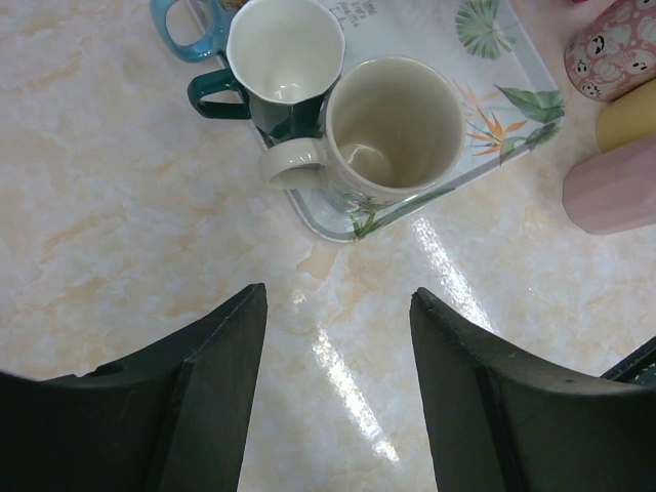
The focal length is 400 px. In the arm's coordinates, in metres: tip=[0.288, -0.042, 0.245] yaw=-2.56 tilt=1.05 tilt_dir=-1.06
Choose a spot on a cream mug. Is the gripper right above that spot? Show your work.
Cream mug: at (395, 128)
Spot straight below the gripper: (309, 310)
Error right in the picture: about 0.066 m
Error up in the picture: about 0.147 m
Picture right, in the arm's axes = (cos(yaw), sin(yaw)) = (cos(-2.56), sin(-2.56)) = (-0.836, -0.549)
Picture up, in the arm's axes = (-sin(yaw), cos(yaw)) = (0.549, -0.836)
Move = error right * picture right + error up * picture up = 0.066 * (-0.836, -0.549) + 0.147 * (0.549, -0.836) = (0.026, -0.159) m
New position = tip + move = (0.288, -0.042) + (0.026, -0.159) = (0.314, -0.201) m
Distance to move = sqrt(0.026^2 + (-0.159)^2) = 0.161 m
Lined up (within 0.02 m)? 0.161 >= 0.02, so no
